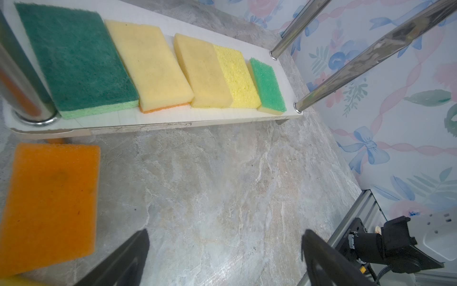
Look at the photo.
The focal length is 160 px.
Question: Could you tell me how far to the left or right the orange sponge at pixel <50, 212> is from the fingers (cm)? Reply in plain English.
Answer: My estimate is 17.9 centimeters left.

Question: From the wrist camera, does the light green sponge at pixel <260, 70> show up left or right of the gripper? Reply in plain English.
Answer: Right, judging by the image.

Question: Can you tell me the distance from the gripper's fingers to the dark green sponge at pixel <89, 82> (cm)? Reply in plain English.
Answer: Distance is 19.1 centimeters.

Question: For alignment with the pale yellow sponge at pixel <145, 52>, how much vertical motion in the tool frame does the gripper need (cm)? Reply in plain English.
Answer: 9.8 centimeters up.

Question: How far away from the viewer does the light green sponge at pixel <260, 70> sit (cm)? Reply in plain English.
Answer: Close to 34.9 centimeters.

Question: Along the approach axis, how far is the pale yellow sponge at pixel <145, 52> ahead of the jaws (cm)? Reply in plain English.
Answer: Roughly 18.0 centimeters.

Question: From the fingertips, how far forward (along the gripper axis) is the orange sponge at pixel <50, 212> (cm)? Reply in plain English.
Answer: Close to 6.0 centimeters.

Question: In camera terms, does the TCP go up or down to point at the light green sponge at pixel <260, 70>? Reply in plain English.
Answer: It's up.

